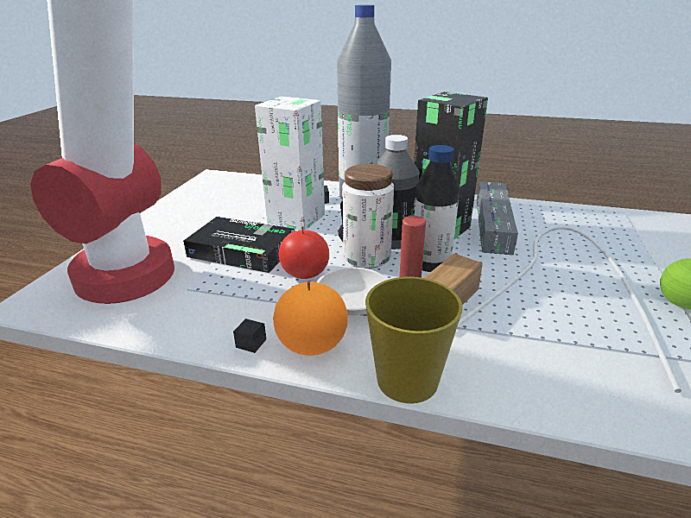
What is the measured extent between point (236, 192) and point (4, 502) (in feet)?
3.496

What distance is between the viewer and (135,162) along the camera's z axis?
1.887 feet

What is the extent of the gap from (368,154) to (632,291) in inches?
17.25

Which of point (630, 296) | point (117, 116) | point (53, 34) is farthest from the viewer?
point (630, 296)

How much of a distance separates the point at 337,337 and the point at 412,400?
0.096m

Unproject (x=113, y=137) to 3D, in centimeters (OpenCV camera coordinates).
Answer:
(-25.3, -13.2, 51.5)

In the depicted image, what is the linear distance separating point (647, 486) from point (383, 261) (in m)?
1.124

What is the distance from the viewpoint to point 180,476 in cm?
128.4

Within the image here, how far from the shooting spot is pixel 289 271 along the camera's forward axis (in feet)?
1.998

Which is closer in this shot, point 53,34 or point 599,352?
point 53,34

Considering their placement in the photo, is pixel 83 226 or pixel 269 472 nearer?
pixel 83 226

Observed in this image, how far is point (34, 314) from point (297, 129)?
0.411m

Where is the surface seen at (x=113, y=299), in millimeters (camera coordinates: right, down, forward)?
(-287, 50, 585)

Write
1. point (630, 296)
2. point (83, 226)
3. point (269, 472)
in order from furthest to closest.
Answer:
point (269, 472), point (630, 296), point (83, 226)

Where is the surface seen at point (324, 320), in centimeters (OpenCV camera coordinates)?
(-2.1, 6.1, 46.7)

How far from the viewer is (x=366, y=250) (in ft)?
2.070

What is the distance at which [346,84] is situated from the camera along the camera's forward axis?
29.48 inches

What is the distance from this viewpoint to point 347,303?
576mm

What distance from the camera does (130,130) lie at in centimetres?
53.4

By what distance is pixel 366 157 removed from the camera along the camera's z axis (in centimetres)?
79.9

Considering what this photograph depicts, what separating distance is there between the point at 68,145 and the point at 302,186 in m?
0.312

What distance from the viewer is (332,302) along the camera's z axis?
479mm
